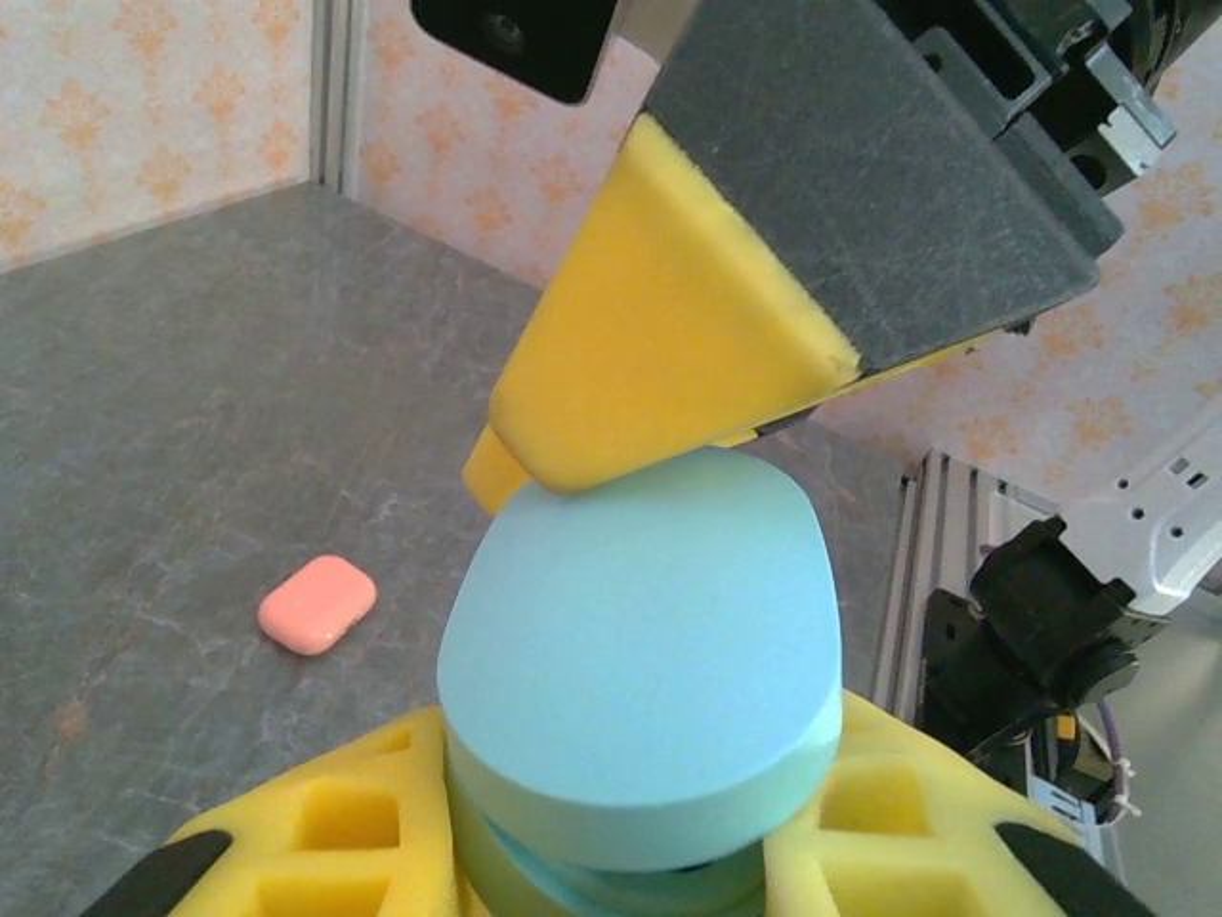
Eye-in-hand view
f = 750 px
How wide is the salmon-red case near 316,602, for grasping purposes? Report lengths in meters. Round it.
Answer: 0.06
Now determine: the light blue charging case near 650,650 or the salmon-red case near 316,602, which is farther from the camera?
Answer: salmon-red case
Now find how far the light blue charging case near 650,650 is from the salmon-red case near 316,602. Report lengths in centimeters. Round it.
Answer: 38
